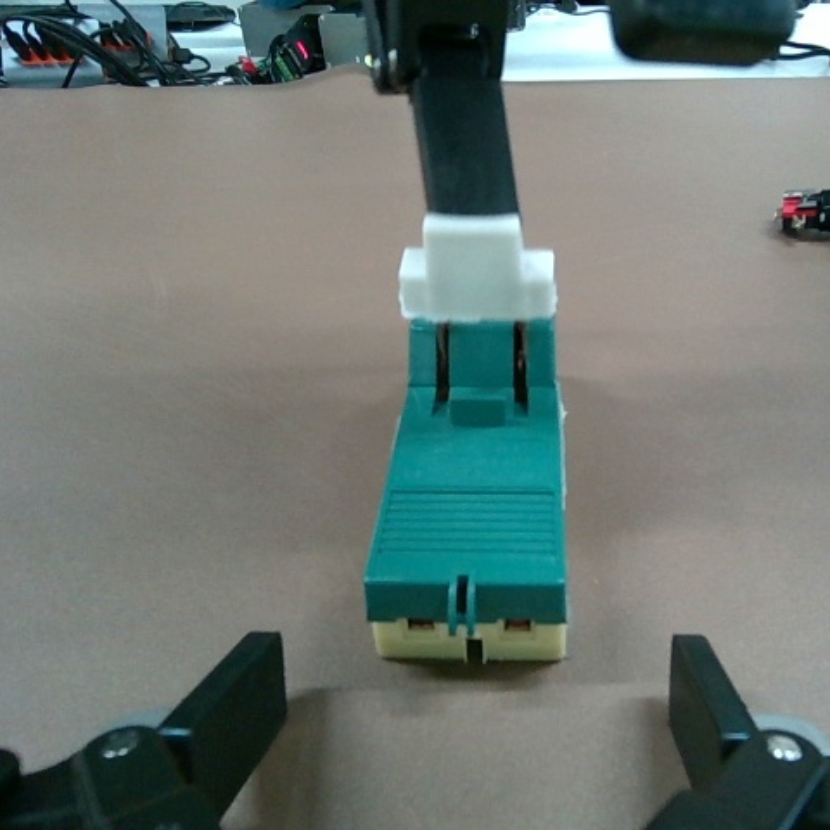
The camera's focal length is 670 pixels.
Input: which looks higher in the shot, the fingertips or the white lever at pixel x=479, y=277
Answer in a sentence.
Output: In the shot, the white lever at pixel x=479, y=277 appears higher than the fingertips.
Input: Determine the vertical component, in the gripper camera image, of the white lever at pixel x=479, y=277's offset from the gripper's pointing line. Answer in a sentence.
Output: Go 98mm up.
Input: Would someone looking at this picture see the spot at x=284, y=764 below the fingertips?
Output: Yes.
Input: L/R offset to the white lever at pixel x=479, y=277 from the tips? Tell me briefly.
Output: Around 1mm right.
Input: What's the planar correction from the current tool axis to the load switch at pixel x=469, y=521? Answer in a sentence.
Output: Move 1mm left and 41mm up to align with the load switch at pixel x=469, y=521.
